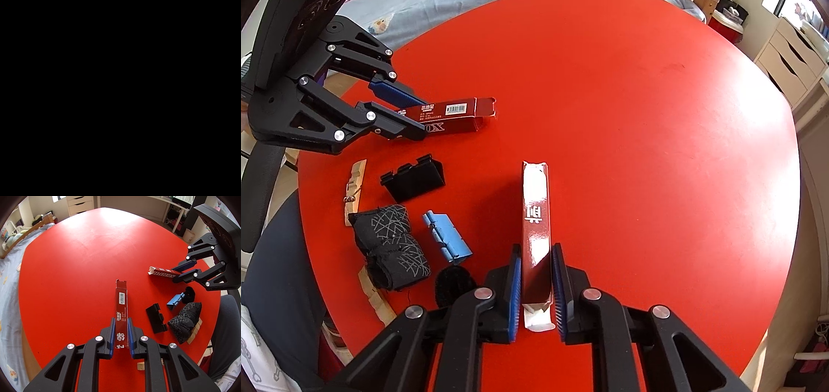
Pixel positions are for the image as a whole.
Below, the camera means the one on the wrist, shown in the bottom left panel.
Prompt: Looking at the picture, what's the actual width of the barcode carton at <121, 307>? Give it in centimeters.
Response: 1.6 centimeters

Prompt: Which of the red tabletop at <75, 271> and the barcode carton at <121, 307> is the camera farther from?
(1) the red tabletop
(2) the barcode carton
Response: 1

